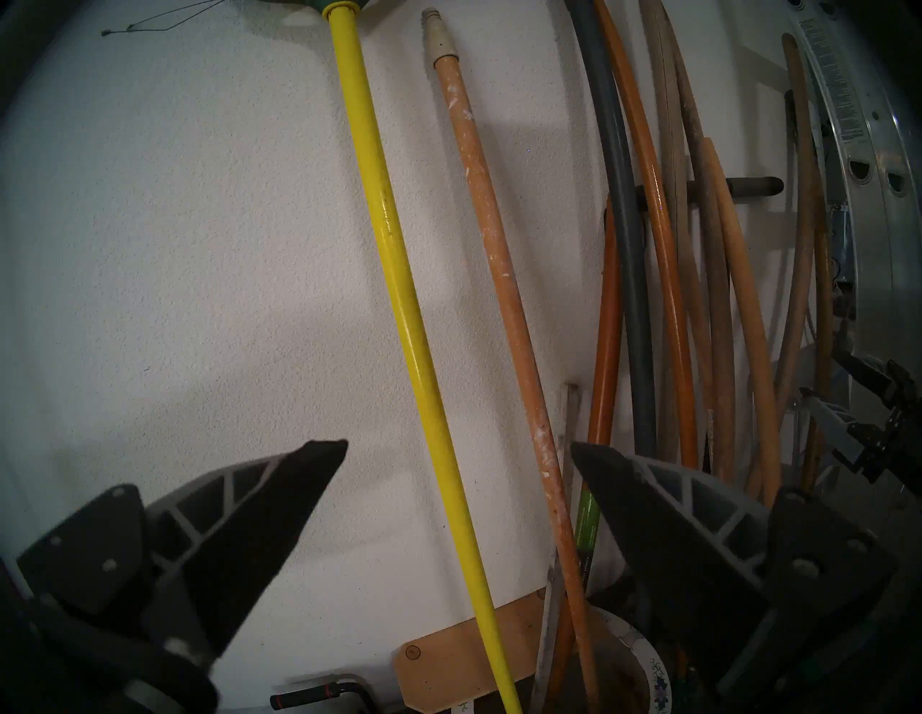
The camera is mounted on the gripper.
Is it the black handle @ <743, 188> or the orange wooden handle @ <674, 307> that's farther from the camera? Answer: It would be the black handle.
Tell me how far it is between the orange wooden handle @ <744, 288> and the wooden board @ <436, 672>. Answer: Somewhere around 75.0 centimetres.
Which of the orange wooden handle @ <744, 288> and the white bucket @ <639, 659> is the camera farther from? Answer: The farther one is the white bucket.
